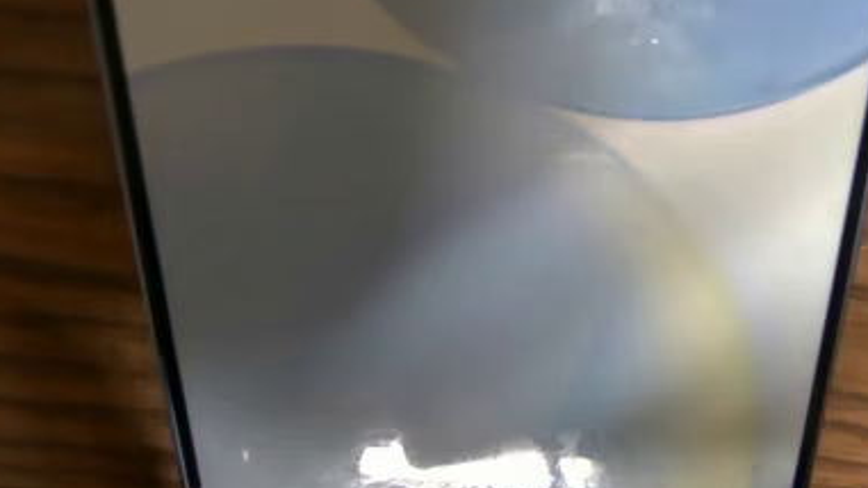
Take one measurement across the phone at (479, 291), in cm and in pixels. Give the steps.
True size ≈ 8.0 cm
Endpoints: (146, 291), (844, 291)
Apparent size = 844 - 146 = 698 px
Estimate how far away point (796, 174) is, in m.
0.08
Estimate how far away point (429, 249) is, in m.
0.08
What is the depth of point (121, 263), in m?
0.08
